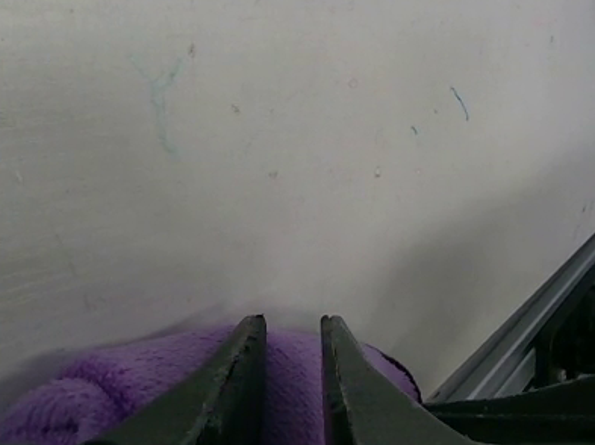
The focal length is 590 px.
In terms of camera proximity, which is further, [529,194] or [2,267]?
[529,194]

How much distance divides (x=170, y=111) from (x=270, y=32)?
0.138ft

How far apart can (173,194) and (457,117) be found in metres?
0.163

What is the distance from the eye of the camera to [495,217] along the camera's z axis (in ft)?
1.041

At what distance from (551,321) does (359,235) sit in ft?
0.827

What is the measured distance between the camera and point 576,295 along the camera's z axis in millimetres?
437

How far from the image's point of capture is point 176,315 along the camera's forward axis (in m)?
0.151

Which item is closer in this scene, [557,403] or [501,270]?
[557,403]

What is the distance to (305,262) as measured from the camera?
0.190m

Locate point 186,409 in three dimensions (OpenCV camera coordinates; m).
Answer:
(-0.016, 0.028, 0.088)

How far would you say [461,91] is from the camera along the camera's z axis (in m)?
0.266

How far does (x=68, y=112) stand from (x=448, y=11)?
7.08 inches

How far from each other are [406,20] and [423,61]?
0.065 ft

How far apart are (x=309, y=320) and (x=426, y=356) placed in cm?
9.5

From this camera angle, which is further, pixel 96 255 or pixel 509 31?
pixel 509 31

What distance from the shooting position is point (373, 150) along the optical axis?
0.215 meters

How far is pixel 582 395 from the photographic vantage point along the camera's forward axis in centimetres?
16.7

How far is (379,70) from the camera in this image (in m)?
0.212

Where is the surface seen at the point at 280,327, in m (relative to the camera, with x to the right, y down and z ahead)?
(-0.005, 0.033, 0.184)

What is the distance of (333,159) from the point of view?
0.645ft

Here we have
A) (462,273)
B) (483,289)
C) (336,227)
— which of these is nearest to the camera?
(336,227)

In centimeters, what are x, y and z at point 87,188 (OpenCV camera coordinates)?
(-4.5, -0.7, 12.9)

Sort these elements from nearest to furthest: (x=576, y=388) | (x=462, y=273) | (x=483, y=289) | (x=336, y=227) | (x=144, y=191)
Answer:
(x=144, y=191) < (x=576, y=388) < (x=336, y=227) < (x=462, y=273) < (x=483, y=289)
